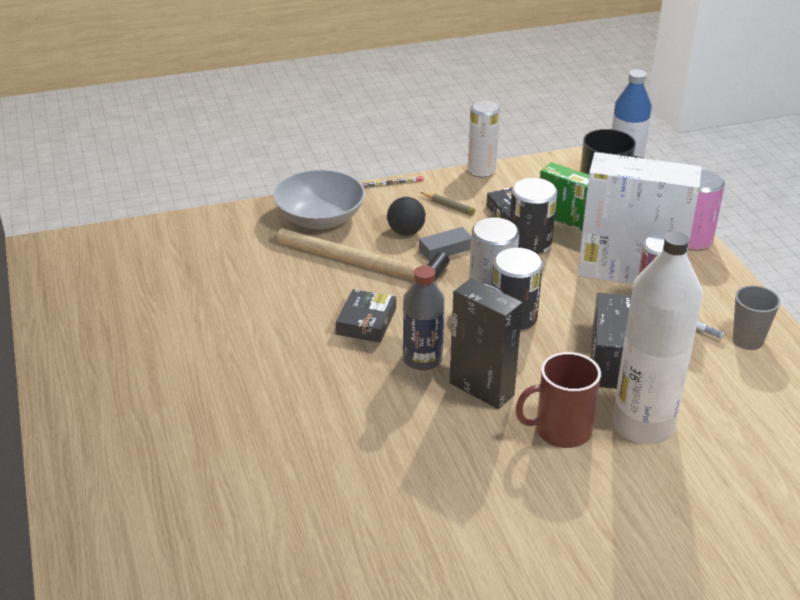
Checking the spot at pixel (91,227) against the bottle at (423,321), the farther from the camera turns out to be the spot at pixel (91,227).
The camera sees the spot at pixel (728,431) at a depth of 1.64 metres.
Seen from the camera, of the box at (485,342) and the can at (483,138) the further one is the can.
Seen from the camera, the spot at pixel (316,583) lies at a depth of 1.43 metres.
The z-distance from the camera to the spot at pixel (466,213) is 2.07 metres.
